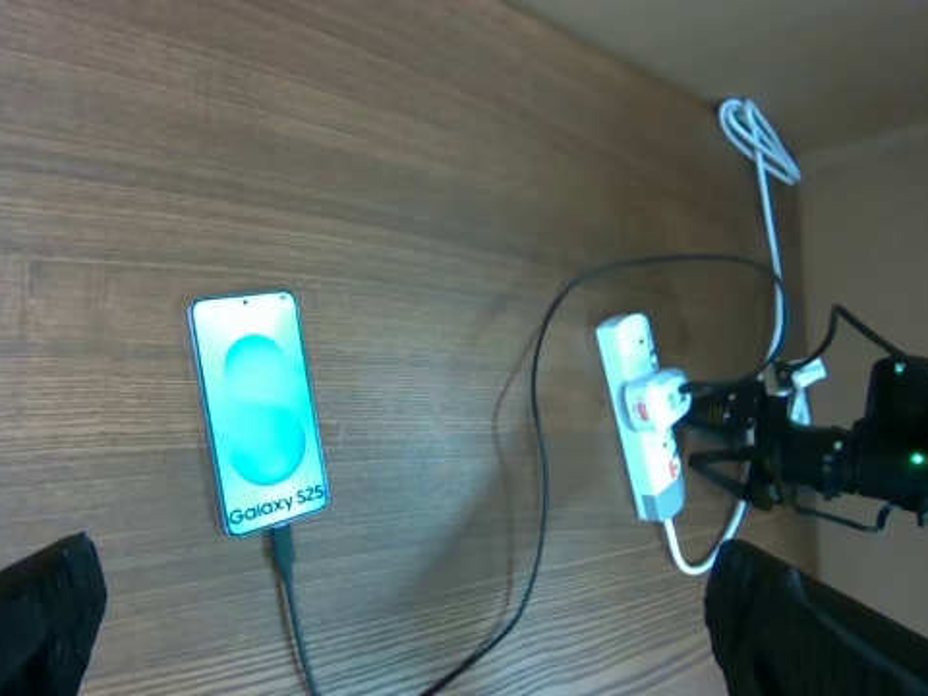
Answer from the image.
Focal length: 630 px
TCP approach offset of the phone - 25.0 cm
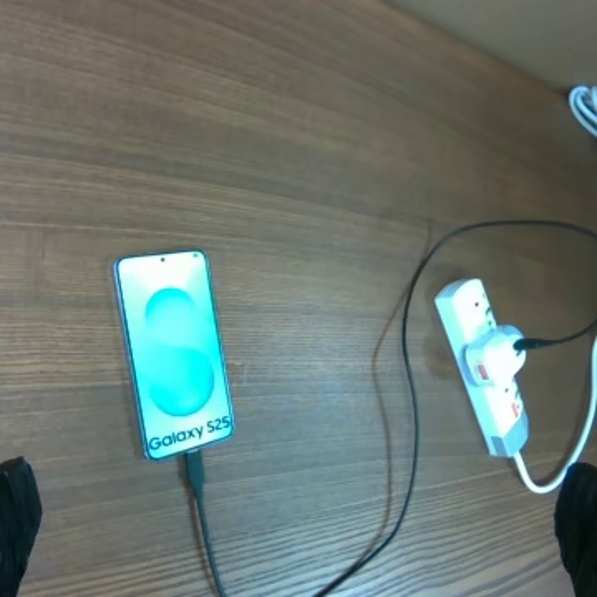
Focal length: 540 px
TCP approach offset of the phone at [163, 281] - 28.0 cm
